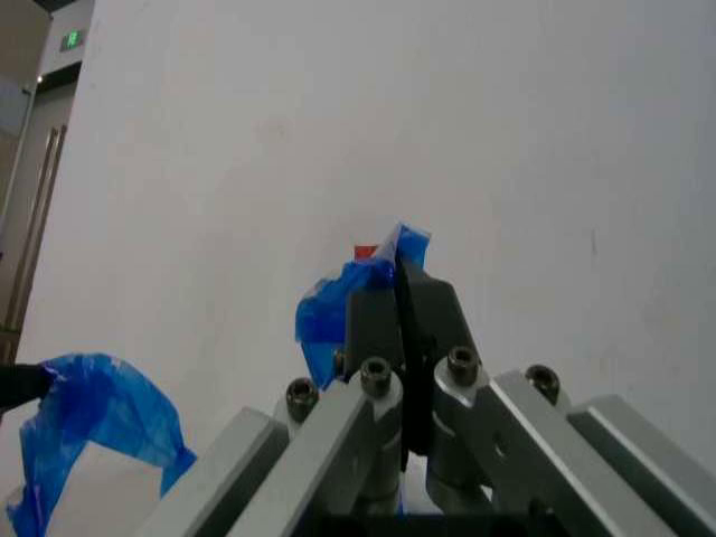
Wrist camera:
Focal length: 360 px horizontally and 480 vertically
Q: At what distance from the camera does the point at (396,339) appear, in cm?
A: 10.4
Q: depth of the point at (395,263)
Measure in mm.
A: 136
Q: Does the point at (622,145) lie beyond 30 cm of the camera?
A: yes
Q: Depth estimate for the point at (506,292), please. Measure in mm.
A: 426
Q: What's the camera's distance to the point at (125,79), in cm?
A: 80.5
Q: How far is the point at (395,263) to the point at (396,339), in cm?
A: 3.7
